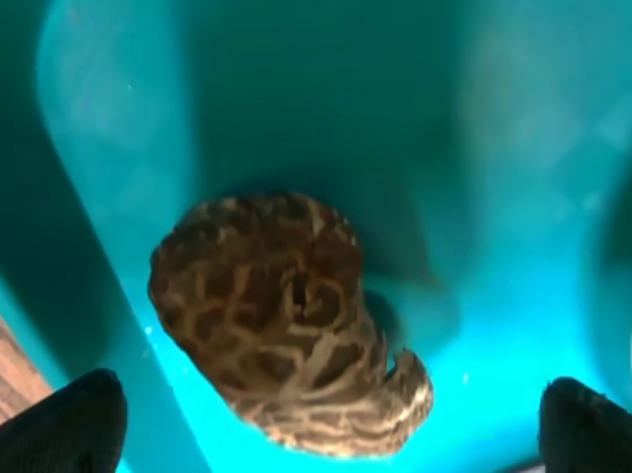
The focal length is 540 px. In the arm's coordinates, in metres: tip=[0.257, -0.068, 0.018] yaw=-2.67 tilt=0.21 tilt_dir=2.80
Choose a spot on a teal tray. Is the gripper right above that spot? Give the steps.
Teal tray: at (484, 70)
Going straight down, the gripper lands at: (331, 400)
Error right in the image: about 0.029 m
Error up in the image: about 0.050 m
Image right, in the arm's axes = (cos(yaw), sin(yaw)) = (cos(-2.67), sin(-2.67)) = (-0.891, -0.454)
Image up, in the arm's axes = (-sin(yaw), cos(yaw)) = (0.454, -0.891)
Move = error right * image right + error up * image up = 0.029 * (-0.891, -0.454) + 0.050 * (0.454, -0.891) = (-0.003, -0.058) m
Target = tip + move = (0.257, -0.068) + (-0.003, -0.058) = (0.254, -0.126) m
Length of the move = sqrt((-0.003)^2 + (-0.058)^2) = 0.058 m
Lined up (within 0.02 m)? 0.058 >= 0.02, so no
